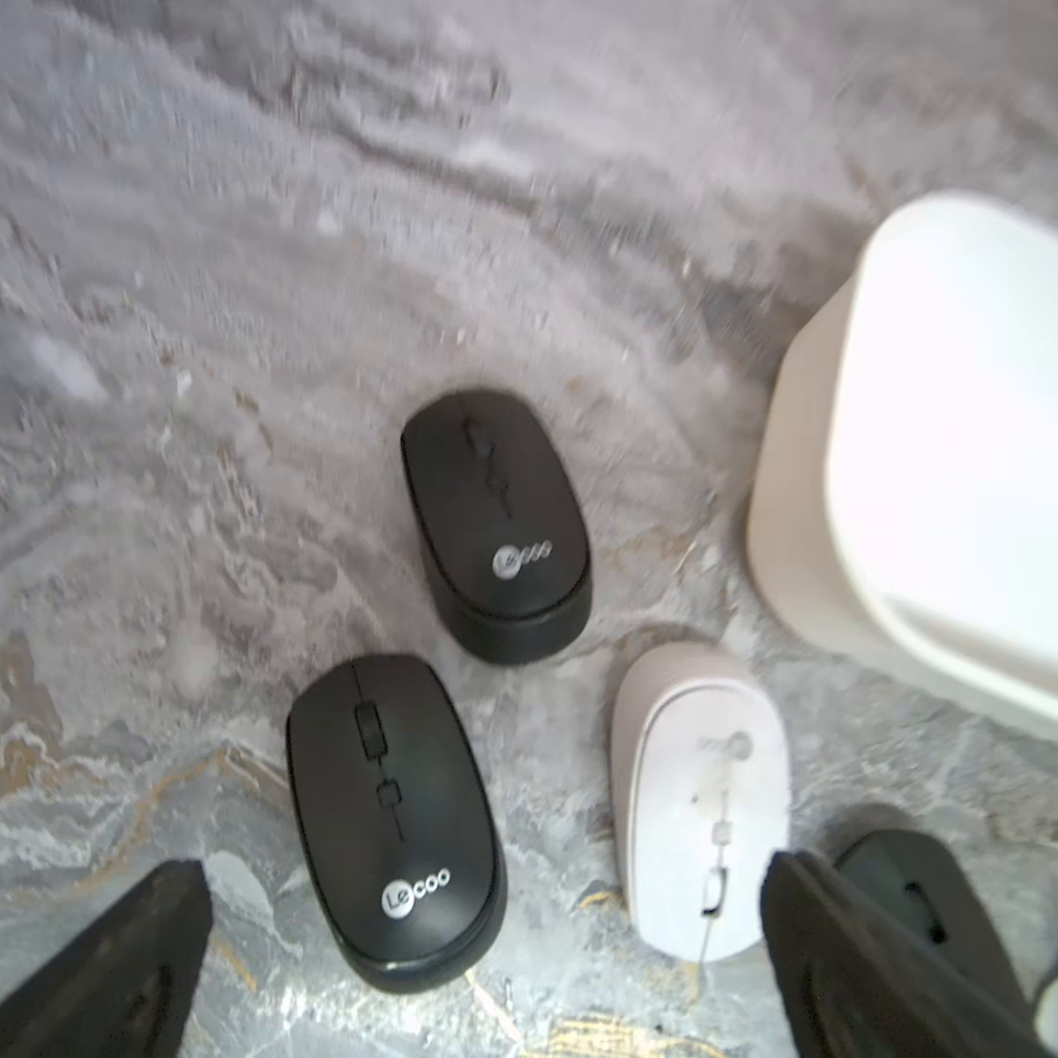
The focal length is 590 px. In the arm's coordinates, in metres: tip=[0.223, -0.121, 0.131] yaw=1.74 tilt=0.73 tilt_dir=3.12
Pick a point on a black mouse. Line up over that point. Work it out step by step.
Black mouse: at (385, 780)
Where the gripper would land: (438, 796)
Gap right in the picture ≈ -0.015 m
Gap up in the picture ≈ 0.005 m
Picture right, in the arm's axes = (cos(yaw), sin(yaw)) = (cos(1.74), sin(1.74)) = (-0.168, 0.986)
Picture up, in the arm's axes = (-sin(yaw), cos(yaw)) = (-0.986, -0.168)
Move = gap right × picture right + gap up × picture up = -0.015 × (-0.168, 0.986) + 0.005 × (-0.986, -0.168) = (-0.002, -0.016) m
Goal = tip + move = (0.223, -0.121) + (-0.002, -0.016) = (0.221, -0.137) m
Length of the move = √((-0.002)² + (-0.016)²) = 0.016 m
Already lined up (within 0.02 m)? 0.016 < 0.02, so yes
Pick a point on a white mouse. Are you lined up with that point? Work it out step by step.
White mouse: at (703, 795)
Where the gripper would land: (438, 796)
Gap right in the picture ≈ 0.083 m
Gap up in the picture ≈ -0.001 m
Picture right, in the arm's axes = (cos(yaw), sin(yaw)) = (cos(1.74), sin(1.74)) = (-0.168, 0.986)
Picture up, in the arm's axes = (-sin(yaw), cos(yaw)) = (-0.986, -0.168)
Move = gap right × picture right + gap up × picture up = 0.083 × (-0.168, 0.986) + (-0.001) × (-0.986, -0.168) = (-0.013, 0.082) m
Goal = tip + move = (0.223, -0.121) + (-0.013, 0.082) = (0.210, -0.039) m
Length of the move = √((-0.013)² + 0.082²) = 0.083 m
Lined up (within 0.02 m)? 0.083 ≥ 0.02, so no
